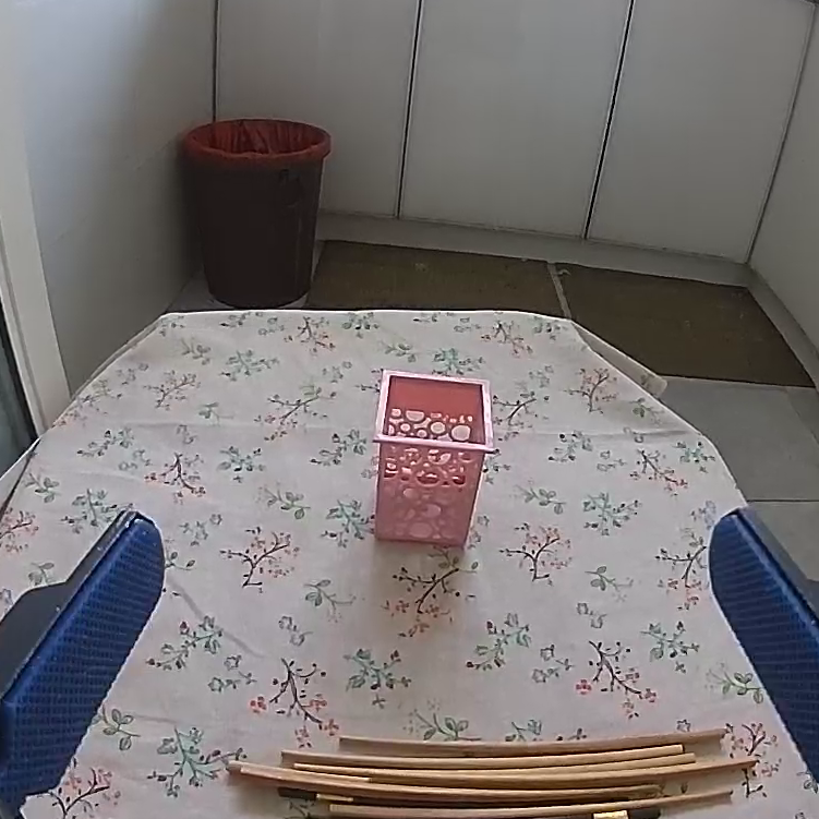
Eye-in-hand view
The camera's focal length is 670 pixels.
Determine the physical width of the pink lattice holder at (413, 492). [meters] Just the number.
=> 0.068
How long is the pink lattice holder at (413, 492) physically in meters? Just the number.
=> 0.121
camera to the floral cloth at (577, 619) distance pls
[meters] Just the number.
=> 0.428
